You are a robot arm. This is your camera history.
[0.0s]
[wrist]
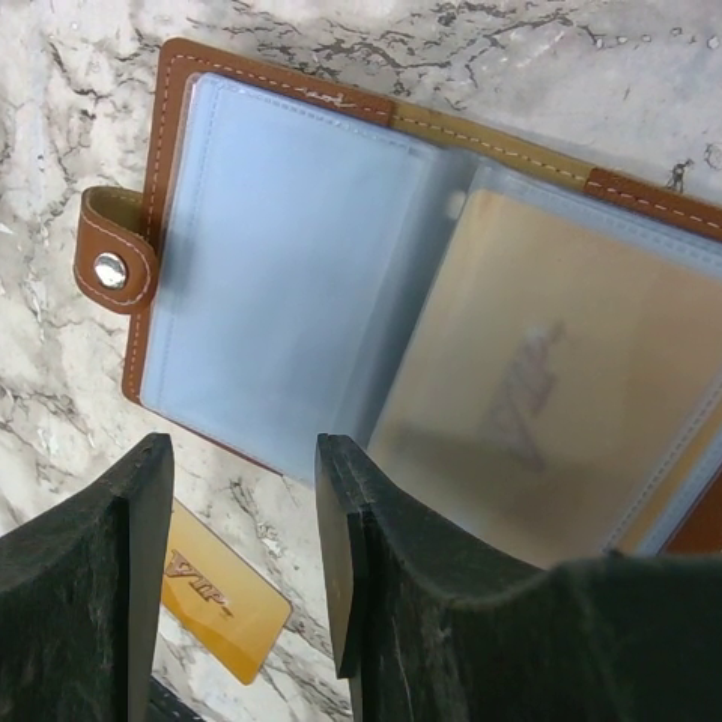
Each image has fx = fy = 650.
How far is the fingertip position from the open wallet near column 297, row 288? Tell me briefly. The gap is 3.9cm.
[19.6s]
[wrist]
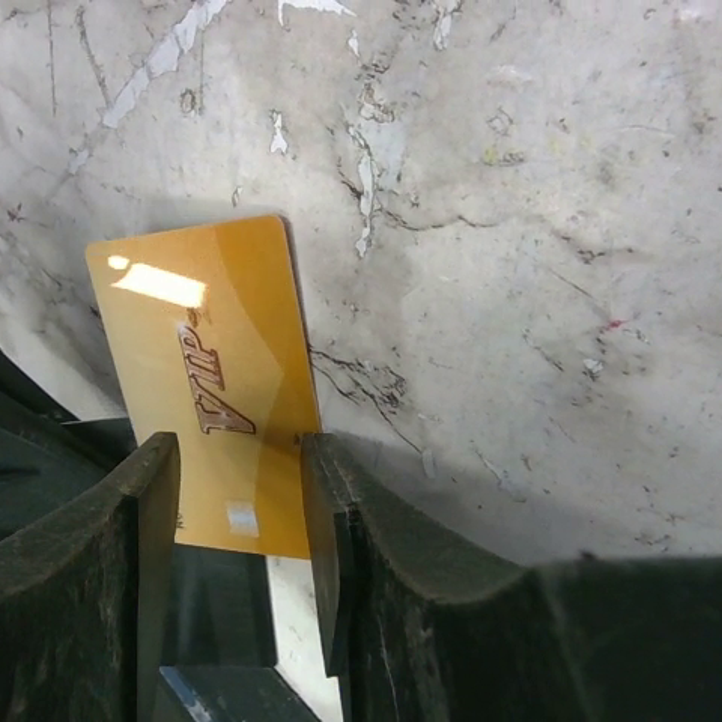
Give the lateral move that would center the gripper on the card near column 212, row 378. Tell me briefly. That's 0.8cm to the left.
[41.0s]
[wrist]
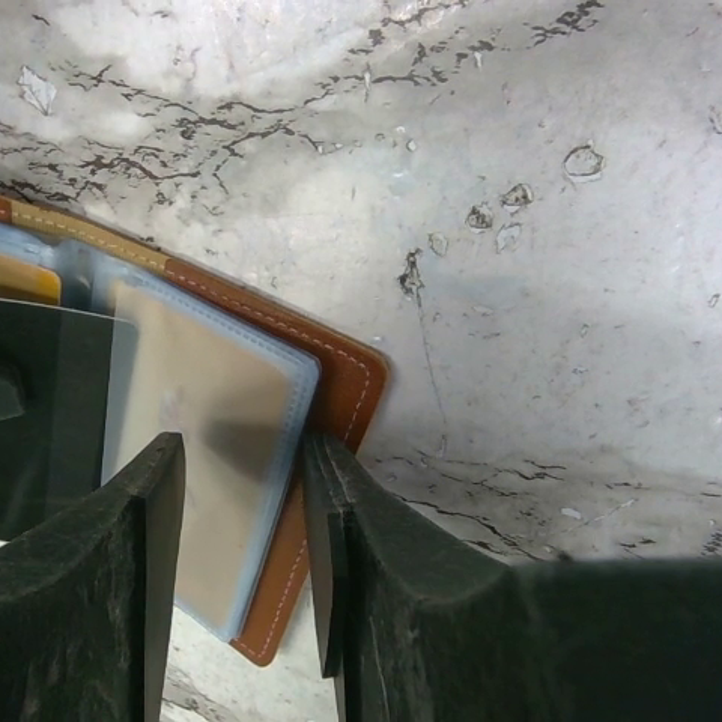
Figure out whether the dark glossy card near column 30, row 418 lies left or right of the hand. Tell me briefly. Should be left.
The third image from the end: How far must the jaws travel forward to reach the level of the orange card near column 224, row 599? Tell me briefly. Something like 0.6cm.
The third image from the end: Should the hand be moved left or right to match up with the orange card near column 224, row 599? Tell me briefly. Left, that's it.
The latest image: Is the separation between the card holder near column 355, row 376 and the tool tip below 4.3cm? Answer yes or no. Yes.
